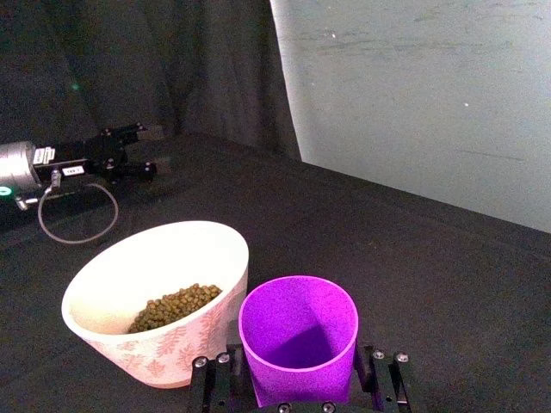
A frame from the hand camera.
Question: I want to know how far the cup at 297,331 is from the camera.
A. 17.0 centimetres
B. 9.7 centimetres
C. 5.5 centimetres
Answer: A. 17.0 centimetres

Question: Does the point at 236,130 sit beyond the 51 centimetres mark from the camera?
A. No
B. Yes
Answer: B. Yes

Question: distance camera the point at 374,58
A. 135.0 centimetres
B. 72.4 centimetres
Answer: B. 72.4 centimetres

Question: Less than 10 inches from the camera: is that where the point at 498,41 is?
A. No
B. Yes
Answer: A. No

